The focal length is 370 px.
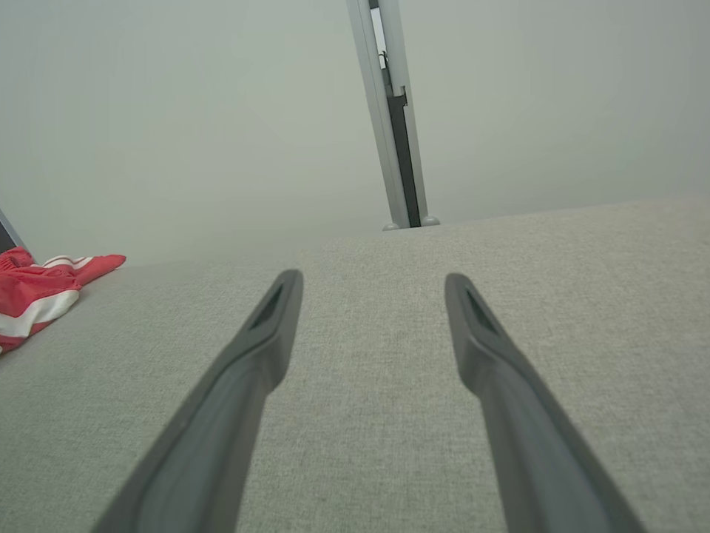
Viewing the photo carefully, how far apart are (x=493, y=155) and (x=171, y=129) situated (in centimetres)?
63.2

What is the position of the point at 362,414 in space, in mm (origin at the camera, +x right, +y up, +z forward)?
(4, -88, 216)

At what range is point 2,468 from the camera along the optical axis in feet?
0.83

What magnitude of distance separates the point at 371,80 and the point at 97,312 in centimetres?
53.8

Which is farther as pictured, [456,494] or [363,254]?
[363,254]

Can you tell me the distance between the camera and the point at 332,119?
67.4 cm

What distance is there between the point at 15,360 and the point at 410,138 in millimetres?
635

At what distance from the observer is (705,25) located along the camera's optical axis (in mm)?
488

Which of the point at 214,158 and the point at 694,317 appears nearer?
the point at 694,317

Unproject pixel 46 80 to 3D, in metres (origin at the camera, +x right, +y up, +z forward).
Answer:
(-0.619, 0.373, 0.735)

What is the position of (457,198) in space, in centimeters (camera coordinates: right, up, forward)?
(20.4, 13.6, 70.9)

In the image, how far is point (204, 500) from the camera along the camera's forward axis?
5.5 centimetres

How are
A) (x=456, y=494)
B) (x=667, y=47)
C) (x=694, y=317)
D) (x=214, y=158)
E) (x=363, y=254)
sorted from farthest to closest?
(x=214, y=158)
(x=667, y=47)
(x=363, y=254)
(x=694, y=317)
(x=456, y=494)

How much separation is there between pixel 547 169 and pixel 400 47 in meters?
0.34

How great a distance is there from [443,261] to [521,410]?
28.4 centimetres

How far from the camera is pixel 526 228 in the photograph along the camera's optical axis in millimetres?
370

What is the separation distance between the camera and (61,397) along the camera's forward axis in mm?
303

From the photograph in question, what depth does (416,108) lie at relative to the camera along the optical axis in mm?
643

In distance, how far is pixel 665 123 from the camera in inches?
22.26

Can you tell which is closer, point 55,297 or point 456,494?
point 456,494

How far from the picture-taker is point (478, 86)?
60.2 cm

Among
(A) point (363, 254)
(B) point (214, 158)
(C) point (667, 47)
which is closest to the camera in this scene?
(A) point (363, 254)

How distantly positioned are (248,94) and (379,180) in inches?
11.37
